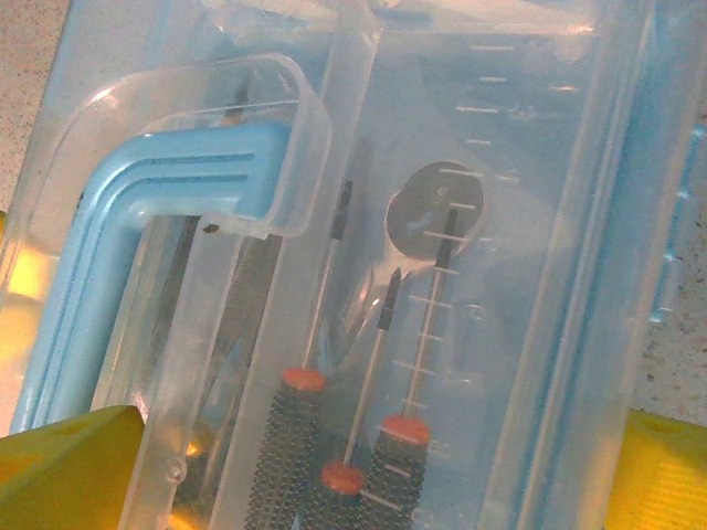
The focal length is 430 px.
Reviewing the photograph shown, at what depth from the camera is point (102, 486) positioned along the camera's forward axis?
8.2 centimetres

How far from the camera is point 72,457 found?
7.4 cm

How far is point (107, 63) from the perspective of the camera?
0.284 m

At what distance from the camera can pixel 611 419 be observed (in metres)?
0.085

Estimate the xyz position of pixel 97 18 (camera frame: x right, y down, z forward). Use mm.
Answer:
(-177, -172, 293)

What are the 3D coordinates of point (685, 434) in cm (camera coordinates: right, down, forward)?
(5.7, 2.9, 7.4)

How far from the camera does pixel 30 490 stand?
65 mm

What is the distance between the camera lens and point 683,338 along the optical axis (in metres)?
0.152

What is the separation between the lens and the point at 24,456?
0.229ft

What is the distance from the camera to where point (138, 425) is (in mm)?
96

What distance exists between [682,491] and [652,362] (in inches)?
4.05

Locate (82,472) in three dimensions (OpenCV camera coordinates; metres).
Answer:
(-0.049, 0.036, 0.076)

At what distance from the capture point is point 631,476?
3.12 inches
